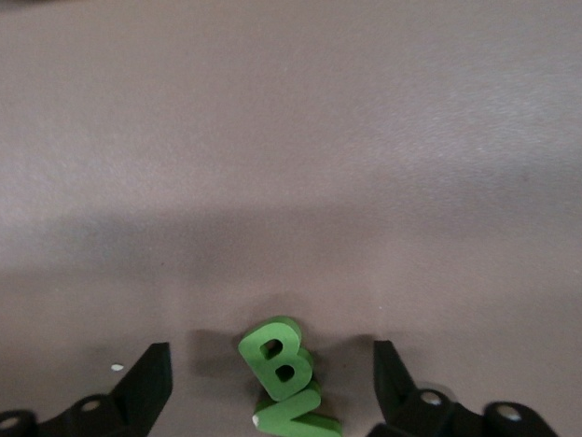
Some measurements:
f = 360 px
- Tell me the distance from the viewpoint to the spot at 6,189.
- 6.6 inches
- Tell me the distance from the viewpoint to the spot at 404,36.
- 5.8 inches
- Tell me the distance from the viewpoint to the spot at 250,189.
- 6.2 inches
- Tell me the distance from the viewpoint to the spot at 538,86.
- 5.6 inches
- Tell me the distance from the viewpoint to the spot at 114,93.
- 6.3 inches
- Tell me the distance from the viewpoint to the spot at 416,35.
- 5.7 inches
